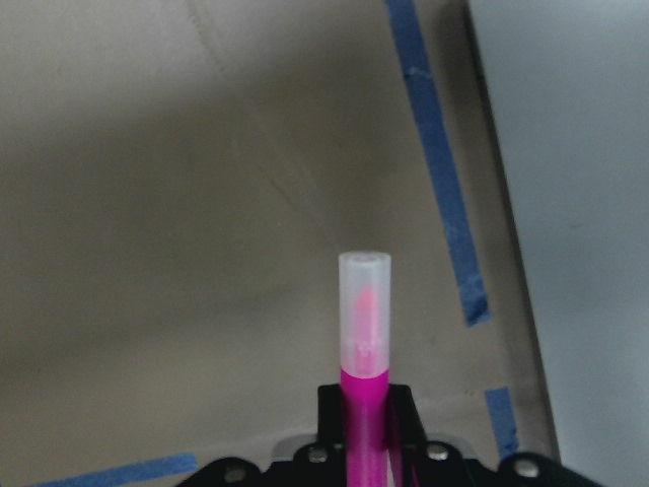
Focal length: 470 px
Does pixel x=461, y=405 appear deeper in the image than pixel x=451, y=103? Answer yes or no.
Yes

Between pixel x=107, y=465 and pixel x=308, y=171, which is nearer the lens?
pixel x=308, y=171

At what distance from the camera does pixel x=477, y=281 appear, in m? No need to be exact. Digits only.
0.19

Range to pixel x=534, y=183, in m? No need to be exact. Digits only.
0.17

